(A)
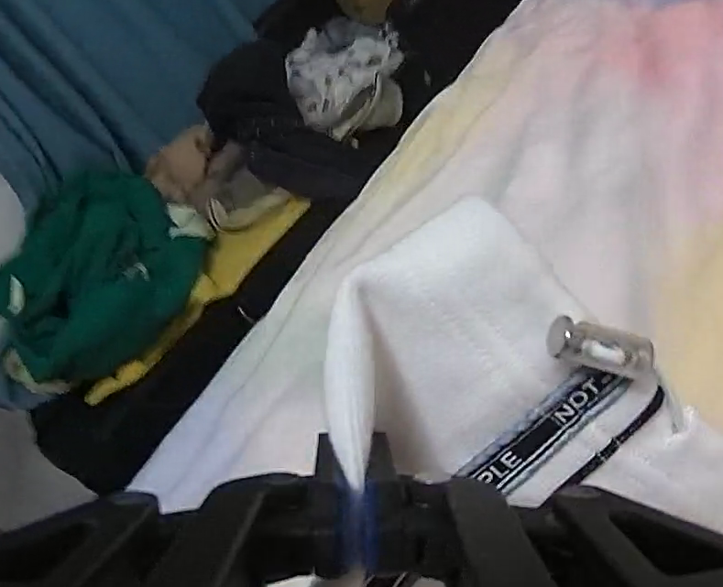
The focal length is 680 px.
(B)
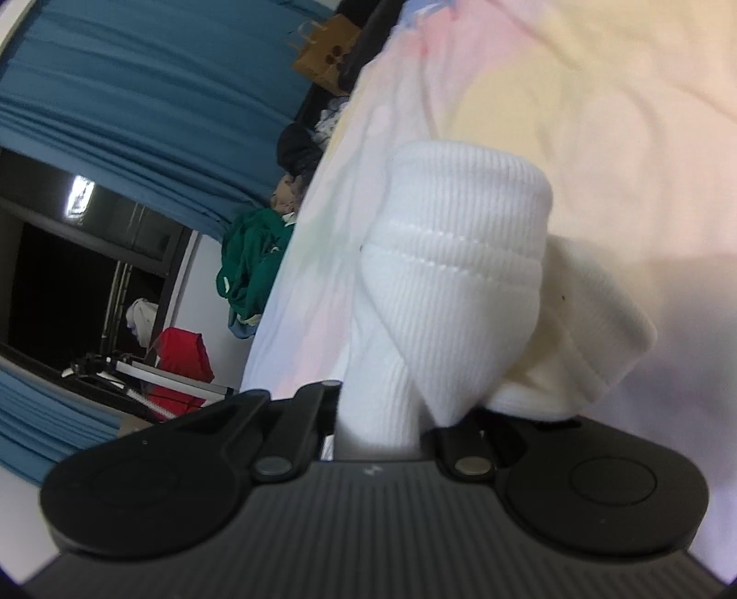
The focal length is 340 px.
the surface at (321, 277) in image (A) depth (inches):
18.9
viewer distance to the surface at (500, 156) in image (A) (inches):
18.4
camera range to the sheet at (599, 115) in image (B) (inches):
6.6
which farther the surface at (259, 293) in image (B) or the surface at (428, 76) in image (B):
surface at (259, 293) in image (B)
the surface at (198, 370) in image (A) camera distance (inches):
39.8
